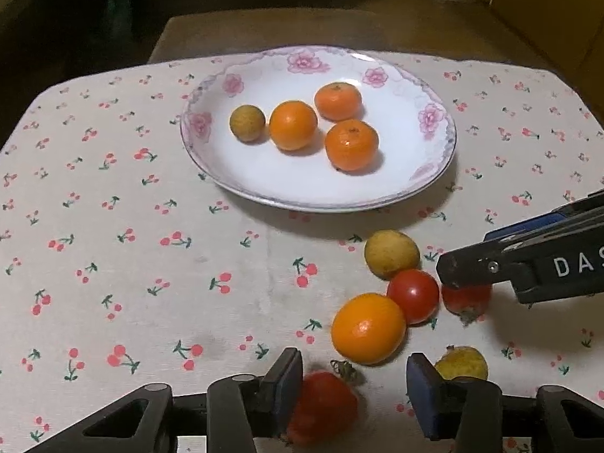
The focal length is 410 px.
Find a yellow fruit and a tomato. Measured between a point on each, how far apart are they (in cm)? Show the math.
Yellow fruit: at (389, 252), depth ≈ 21.5 cm
Tomato: at (413, 288), depth ≈ 20.5 cm
Difference across the image ≈ 2.2 cm
Depth difference = 21.5 - 20.5 = 1.0 cm
Total distance = √(difference across the image² + depth difference²) = √(2.2² + 1.0²) = 2.4 cm
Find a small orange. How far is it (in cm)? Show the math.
Location: (368, 328)
Edges: (348, 358), (388, 298)
Span in the image = √((388 - 348)² + (358 - 298)²) = 72 px
Actual span ≈ 3.5 cm
Distance = focal length × actual span / span in the image = 410 × 3.5 / 72 = 19.9 cm
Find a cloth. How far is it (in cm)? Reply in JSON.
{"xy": [104, 272], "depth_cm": 20.5}
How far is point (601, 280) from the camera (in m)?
0.101
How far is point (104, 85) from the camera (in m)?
0.303
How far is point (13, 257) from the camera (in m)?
0.194
